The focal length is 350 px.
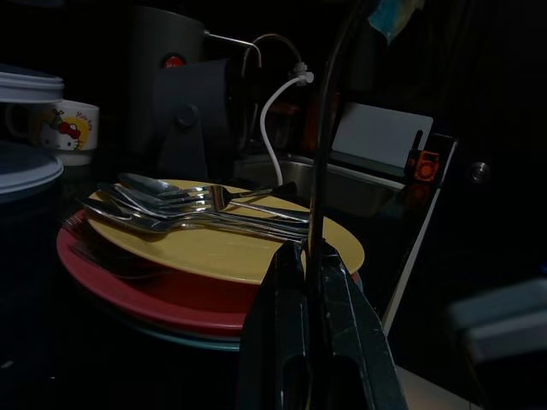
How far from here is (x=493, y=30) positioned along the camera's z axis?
0.870 meters

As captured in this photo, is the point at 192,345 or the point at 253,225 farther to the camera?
the point at 253,225

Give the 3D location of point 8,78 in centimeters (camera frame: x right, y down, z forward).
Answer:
(-22.8, -10.5, 29.3)

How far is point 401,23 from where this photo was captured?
780 mm

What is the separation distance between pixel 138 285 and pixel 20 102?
0.741ft

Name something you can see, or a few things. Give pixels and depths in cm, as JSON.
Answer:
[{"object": "spoon handle", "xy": [320, 145], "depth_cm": 8.0}, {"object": "plates", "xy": [206, 251], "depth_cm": 24.3}]

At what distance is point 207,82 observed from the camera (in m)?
0.455

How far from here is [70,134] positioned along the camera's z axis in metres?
0.441

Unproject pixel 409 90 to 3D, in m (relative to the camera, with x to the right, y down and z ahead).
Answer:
(0.368, -0.307, 0.958)

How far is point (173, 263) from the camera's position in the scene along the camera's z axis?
18.1 cm

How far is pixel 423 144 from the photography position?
0.921 metres

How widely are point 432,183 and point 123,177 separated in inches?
30.02

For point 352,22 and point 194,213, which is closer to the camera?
point 352,22

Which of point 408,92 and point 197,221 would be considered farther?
point 408,92

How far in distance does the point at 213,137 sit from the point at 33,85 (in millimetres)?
203

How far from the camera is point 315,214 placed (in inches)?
3.39

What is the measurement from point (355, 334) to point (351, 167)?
85.0cm

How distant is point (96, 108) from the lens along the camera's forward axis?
0.467 meters
